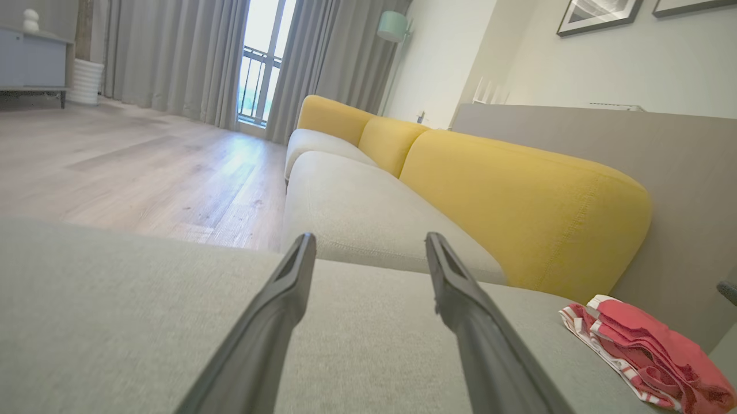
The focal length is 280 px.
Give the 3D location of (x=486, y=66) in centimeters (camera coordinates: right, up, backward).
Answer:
(75.2, 98.0, -177.6)

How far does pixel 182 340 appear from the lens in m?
0.216

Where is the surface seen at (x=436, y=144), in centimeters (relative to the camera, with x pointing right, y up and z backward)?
(34.1, 37.8, -140.7)

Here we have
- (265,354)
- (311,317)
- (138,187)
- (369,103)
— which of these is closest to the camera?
(265,354)

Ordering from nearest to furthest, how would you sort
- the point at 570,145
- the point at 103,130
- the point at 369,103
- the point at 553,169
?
the point at 553,169 < the point at 570,145 < the point at 103,130 < the point at 369,103

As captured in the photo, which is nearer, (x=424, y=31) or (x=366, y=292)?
(x=366, y=292)

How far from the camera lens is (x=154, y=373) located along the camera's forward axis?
0.608ft

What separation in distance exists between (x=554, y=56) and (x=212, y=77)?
3185mm

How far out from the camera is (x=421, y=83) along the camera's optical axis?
2461 millimetres

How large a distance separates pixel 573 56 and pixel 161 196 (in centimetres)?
211.7

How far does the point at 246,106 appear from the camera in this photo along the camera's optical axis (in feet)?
11.087

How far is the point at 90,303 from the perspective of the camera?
0.727 ft

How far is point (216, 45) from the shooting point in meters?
2.916

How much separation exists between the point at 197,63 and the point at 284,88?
3.056 ft

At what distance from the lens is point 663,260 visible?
28.32 inches

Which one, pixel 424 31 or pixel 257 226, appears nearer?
pixel 257 226

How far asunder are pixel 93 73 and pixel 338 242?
9.938 feet

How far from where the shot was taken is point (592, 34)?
4.323 feet

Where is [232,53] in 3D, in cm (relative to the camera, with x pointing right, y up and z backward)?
(-147.0, 179.9, -298.4)

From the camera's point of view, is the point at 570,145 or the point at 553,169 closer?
the point at 553,169

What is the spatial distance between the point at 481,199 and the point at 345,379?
88.8cm

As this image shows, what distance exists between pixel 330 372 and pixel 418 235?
1.687 ft

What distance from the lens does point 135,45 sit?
107.72 inches
